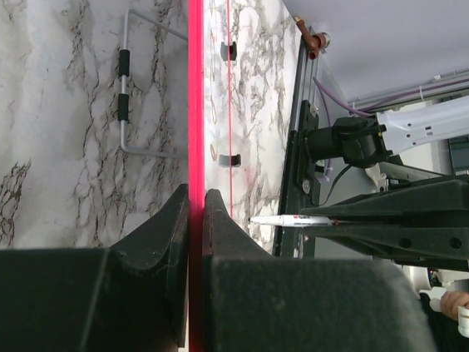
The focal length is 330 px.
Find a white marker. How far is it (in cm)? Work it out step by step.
Location: (288, 220)
Endpoints: (250, 220), (333, 220)
Span in pixels = 333 − 250 = 83 px
Actual span ≈ 7.1 cm
Depth = focal length × actual span / span in pixels = 330 × 7.1 / 83 = 28.2 cm
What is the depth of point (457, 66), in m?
0.79
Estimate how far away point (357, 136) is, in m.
0.56
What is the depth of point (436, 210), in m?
0.24
